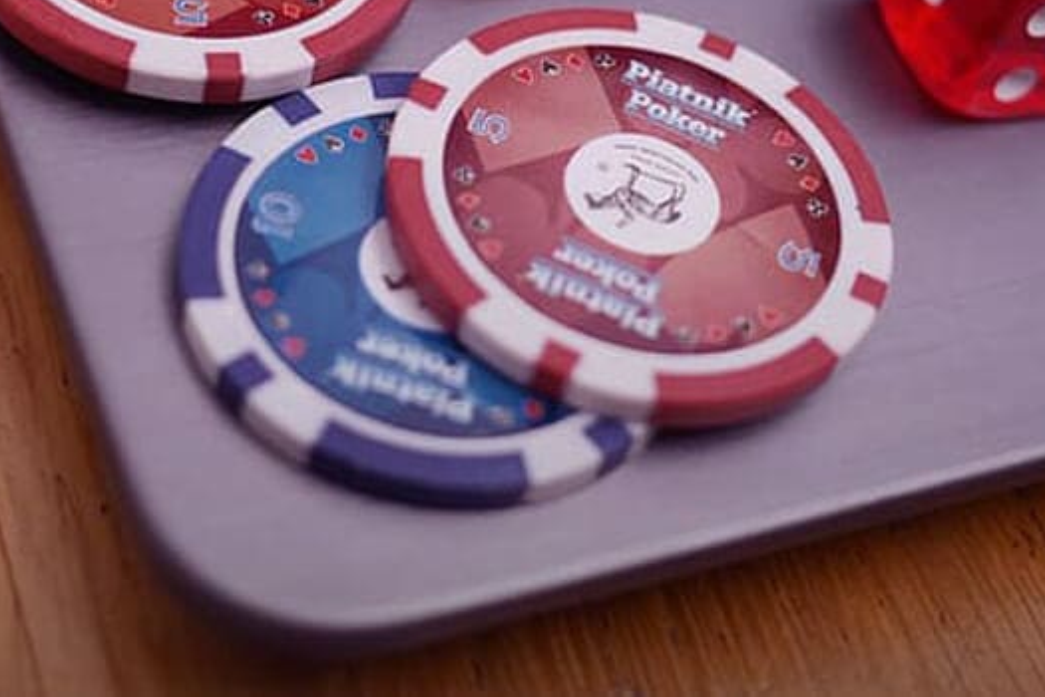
Let me know the depth of the blue poker chip located at (357, 323). Report lengths in cm. Use a full sentence. Along the camera's viewing axis, the blue poker chip located at (357, 323) is 22.6cm out.
